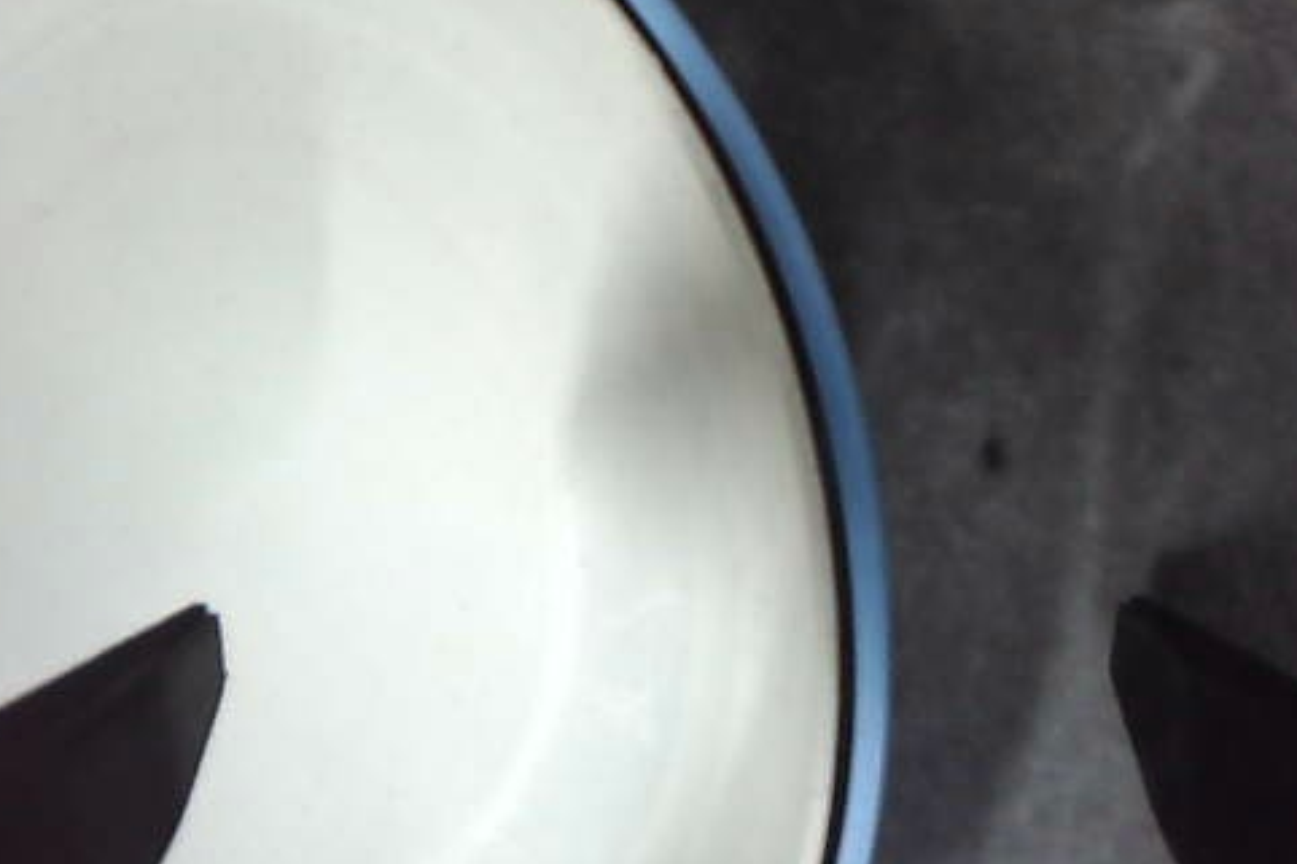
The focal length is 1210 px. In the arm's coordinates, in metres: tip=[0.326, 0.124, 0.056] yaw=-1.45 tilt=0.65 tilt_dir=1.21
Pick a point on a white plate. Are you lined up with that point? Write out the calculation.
White plate: pixel (278, 259)
Where the gripper would land, going straight down: (744, 607)
Offset right in the picture: about -0.076 m
Offset up in the picture: about 0.036 m
Picture right, in the arm's axes = (cos(yaw), sin(yaw)) = (cos(-1.45), sin(-1.45)) = (0.121, -0.993)
Picture up, in the arm's axes = (-sin(yaw), cos(yaw)) = (0.993, 0.121)
Move = offset right * picture right + offset up * picture up = -0.076 * (0.121, -0.993) + 0.036 * (0.993, 0.121) = (0.027, 0.080) m
New position = tip + move = (0.326, 0.124) + (0.027, 0.080) = (0.353, 0.204) m
Distance to move = sqrt(0.027^2 + 0.080^2) = 0.084 m
Lined up (within 0.02 m)? 0.084 >= 0.02, so no
